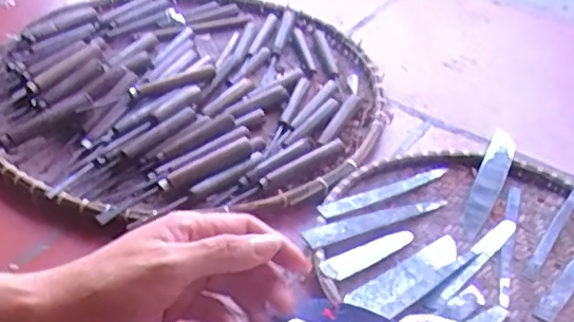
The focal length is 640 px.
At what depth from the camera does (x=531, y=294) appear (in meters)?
0.632

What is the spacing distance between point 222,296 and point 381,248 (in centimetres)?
32.7

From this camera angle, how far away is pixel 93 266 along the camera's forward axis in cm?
31.9

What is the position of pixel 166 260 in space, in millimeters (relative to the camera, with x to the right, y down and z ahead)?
(-60, 49, 318)

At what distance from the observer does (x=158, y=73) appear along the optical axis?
86.5 cm

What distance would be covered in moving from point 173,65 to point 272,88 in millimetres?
146

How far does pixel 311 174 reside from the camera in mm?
729

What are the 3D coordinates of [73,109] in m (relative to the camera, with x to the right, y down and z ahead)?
(-0.253, -0.061, 0.762)

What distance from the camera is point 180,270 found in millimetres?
319

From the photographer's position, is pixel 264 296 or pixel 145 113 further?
pixel 145 113

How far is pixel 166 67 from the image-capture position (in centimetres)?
87.7

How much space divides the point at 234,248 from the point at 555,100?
25.15 inches

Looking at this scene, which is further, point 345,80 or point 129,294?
point 345,80

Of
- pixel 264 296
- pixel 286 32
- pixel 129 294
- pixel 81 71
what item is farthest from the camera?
pixel 286 32

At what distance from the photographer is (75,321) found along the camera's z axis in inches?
12.33

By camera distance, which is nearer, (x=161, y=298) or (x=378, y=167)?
(x=161, y=298)

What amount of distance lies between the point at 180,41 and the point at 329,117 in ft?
0.860

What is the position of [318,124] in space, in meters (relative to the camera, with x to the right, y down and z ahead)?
(0.040, -0.047, 0.819)

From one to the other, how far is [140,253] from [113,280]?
18mm

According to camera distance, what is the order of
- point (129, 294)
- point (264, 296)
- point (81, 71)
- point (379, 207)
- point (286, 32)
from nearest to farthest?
point (129, 294) < point (264, 296) < point (379, 207) < point (81, 71) < point (286, 32)

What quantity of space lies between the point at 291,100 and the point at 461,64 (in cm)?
26.1

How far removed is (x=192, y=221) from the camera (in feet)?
1.164

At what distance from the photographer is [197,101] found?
2.581 feet
